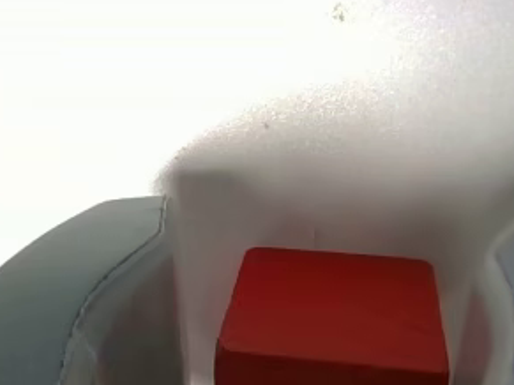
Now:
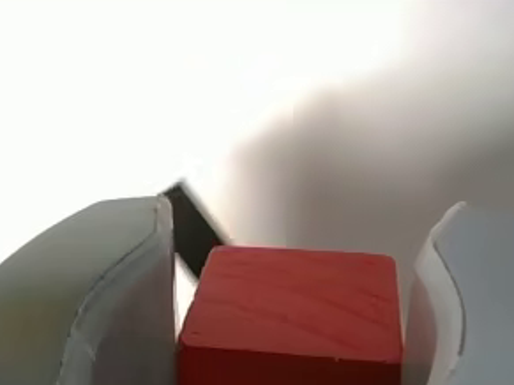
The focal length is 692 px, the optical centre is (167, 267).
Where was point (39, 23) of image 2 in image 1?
out of view
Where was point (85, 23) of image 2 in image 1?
out of view
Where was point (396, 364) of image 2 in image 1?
on the gripper
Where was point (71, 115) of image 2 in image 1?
out of view
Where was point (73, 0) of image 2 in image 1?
out of view
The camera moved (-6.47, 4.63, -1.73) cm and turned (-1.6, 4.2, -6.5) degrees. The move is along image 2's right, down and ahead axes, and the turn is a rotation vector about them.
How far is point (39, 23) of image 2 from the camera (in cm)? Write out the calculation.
Same point in image 1: out of view, so can't triangulate
Depth ≈ 19.5 cm
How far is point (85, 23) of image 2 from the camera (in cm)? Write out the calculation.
Same point in image 1: out of view, so can't triangulate
Depth ≈ 19.2 cm
